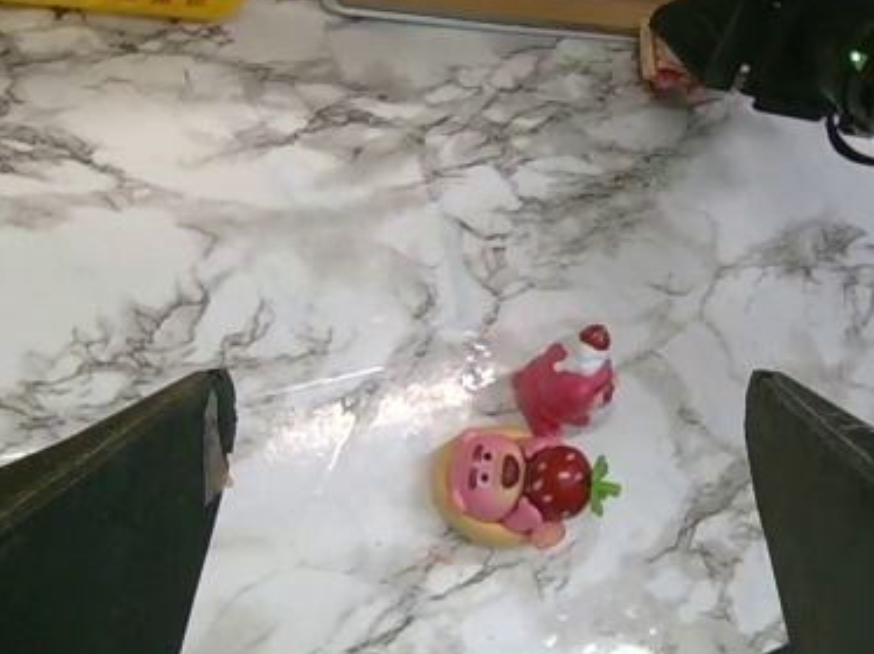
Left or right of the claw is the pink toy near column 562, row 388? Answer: right
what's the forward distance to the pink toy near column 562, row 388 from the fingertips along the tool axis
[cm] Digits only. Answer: 14.0
